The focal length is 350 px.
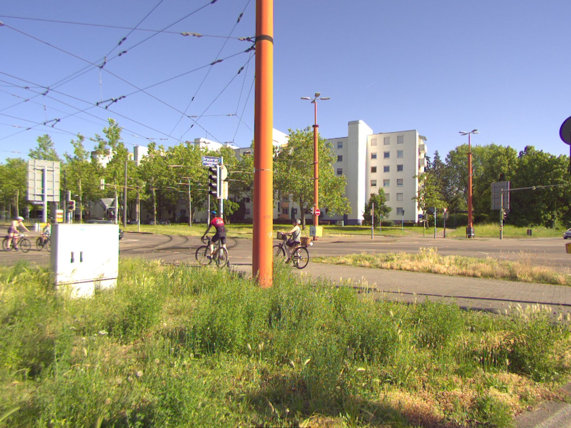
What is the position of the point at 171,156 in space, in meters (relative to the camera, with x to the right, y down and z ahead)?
(-20.16, -9.81, 62.21)

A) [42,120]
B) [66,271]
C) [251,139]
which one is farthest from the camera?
[42,120]

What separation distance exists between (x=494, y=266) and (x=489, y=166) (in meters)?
79.1

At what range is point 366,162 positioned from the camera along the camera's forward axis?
74.0m

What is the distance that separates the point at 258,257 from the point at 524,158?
2811 inches

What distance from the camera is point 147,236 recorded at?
102 feet

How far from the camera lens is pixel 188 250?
1854cm

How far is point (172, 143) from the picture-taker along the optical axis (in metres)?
62.6

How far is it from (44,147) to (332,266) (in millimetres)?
59085

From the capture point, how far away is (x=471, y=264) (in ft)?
35.3

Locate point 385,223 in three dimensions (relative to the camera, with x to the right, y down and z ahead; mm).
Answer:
(17748, 1675, 62735)

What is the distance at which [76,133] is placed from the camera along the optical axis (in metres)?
50.5

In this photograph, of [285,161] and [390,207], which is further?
[390,207]

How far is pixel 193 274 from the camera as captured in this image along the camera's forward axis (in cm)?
749

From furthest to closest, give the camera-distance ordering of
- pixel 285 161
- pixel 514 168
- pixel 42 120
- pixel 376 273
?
pixel 514 168 > pixel 285 161 > pixel 42 120 > pixel 376 273

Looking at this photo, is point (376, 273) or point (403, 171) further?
point (403, 171)

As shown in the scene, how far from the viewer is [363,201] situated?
61.2 meters

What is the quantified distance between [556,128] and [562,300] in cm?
321

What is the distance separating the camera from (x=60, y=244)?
21.2 feet

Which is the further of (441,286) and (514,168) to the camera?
(514,168)

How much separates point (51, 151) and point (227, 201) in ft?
104

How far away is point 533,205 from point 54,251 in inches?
2675

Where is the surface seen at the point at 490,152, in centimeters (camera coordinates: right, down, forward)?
(4592, -1331, 7943)
